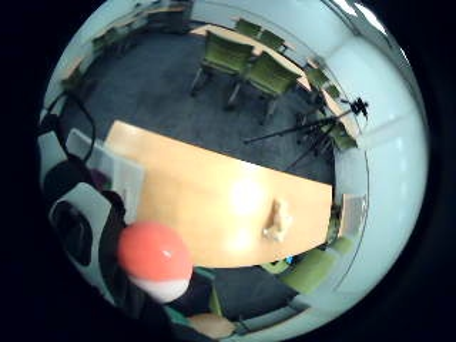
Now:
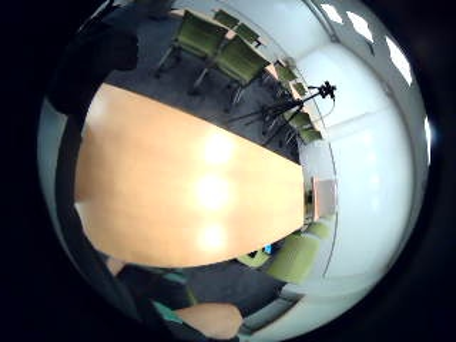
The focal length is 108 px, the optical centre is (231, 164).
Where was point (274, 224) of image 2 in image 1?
[295, 243]
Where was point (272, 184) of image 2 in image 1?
[299, 209]
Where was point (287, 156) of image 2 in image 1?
[322, 165]
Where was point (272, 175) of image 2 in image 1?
[300, 201]
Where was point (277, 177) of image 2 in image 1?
[304, 202]
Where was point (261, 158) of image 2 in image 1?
[290, 187]
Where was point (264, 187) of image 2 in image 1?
[290, 212]
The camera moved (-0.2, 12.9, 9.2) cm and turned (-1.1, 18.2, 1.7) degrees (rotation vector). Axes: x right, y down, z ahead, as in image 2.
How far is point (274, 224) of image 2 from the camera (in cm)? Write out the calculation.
Same point in image 1: (295, 243)
Lens distortion: too large to triangulate
Estimated depth: about 46.3 cm
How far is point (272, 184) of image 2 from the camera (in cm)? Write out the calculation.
Same point in image 1: (299, 209)
Lens distortion: too large to triangulate
Estimated depth: about 50.2 cm
